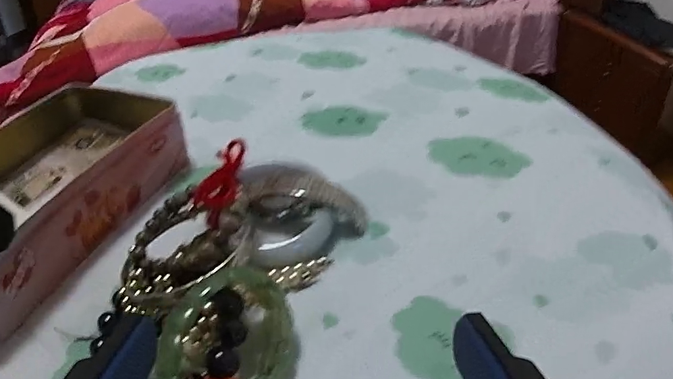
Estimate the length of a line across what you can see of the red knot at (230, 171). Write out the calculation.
Real size ≈ 3.8 cm
Edges: (204, 210), (245, 150)
Size in the image = √((245 − 204)² + (210 − 150)²) = 73 px
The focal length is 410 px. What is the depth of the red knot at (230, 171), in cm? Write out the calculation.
Depth = focal length × real size / size in the image = 410 × 3.8 / 73 = 21.3 cm
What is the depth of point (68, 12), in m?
1.257
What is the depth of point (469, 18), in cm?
109.8
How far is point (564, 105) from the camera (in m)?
0.298
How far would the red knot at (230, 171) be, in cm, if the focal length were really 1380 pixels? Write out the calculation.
Depth = focal length × real size / size in the image = 1380 × 3.8 / 73 = 71.8 cm
